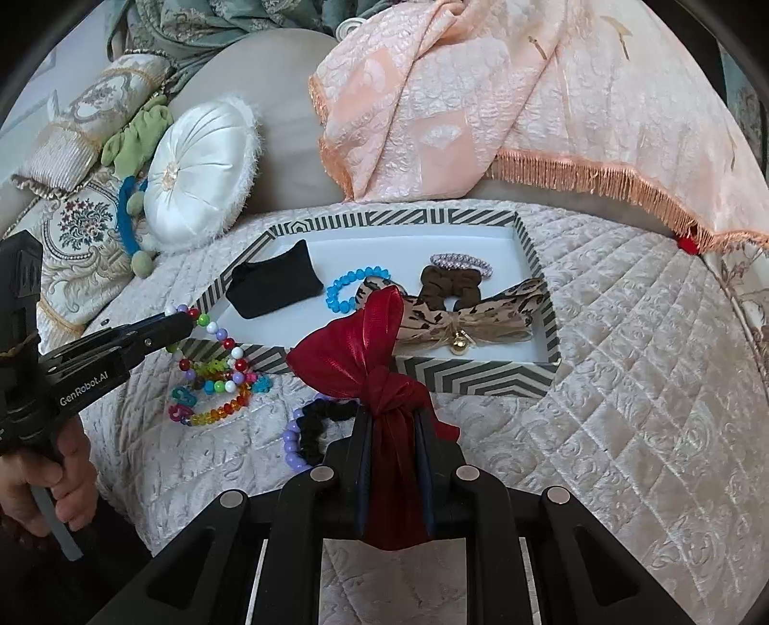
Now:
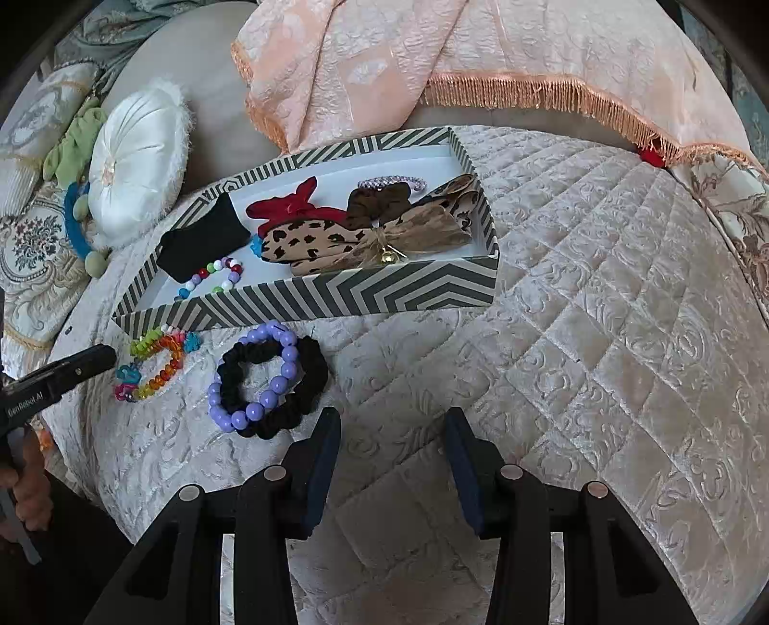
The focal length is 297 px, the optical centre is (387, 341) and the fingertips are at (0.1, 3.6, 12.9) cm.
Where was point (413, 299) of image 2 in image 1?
[483, 387]
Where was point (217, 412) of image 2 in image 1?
[295, 460]
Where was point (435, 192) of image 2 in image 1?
[508, 290]
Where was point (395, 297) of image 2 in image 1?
[469, 384]
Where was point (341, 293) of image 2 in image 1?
[425, 374]
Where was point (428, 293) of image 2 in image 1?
[497, 384]
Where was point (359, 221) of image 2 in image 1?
[434, 301]
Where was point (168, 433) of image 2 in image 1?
[231, 467]
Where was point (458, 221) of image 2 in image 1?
[522, 318]
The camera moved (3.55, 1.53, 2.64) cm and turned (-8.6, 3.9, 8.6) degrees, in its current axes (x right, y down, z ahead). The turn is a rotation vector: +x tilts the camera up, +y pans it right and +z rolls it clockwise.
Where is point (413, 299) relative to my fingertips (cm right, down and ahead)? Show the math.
Same point in image 1: (483, 387)
Lens distortion: too large to triangulate
Depth by eye ≈ 15.4 cm
Right of the camera = (x - centre x) × depth / focal length = (413 - 387) × 15.4 / 297 = 1.3 cm
Down from the camera = (y - centre y) × depth / focal length = (299 - 341) × 15.4 / 297 = -2.2 cm
From the fingertips = (right, down, depth) - fingertips = (1.3, -2.2, 15.4) - (0.1, 3.6, 12.9) = (1.2, -5.8, 2.5) cm
Between the fingers? no
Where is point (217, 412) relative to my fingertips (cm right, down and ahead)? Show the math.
Same point in image 1: (295, 460)
Lens distortion: too large to triangulate
Depth by eye ≈ 13.6 cm
Right of the camera ≈ -9.0 cm
Down from the camera ≈ 3.8 cm
From the fingertips = (right, down, depth) - fingertips = (-9.0, 3.8, 13.6) - (0.1, 3.6, 12.9) = (-9.1, 0.2, 0.7) cm
Between the fingers? no
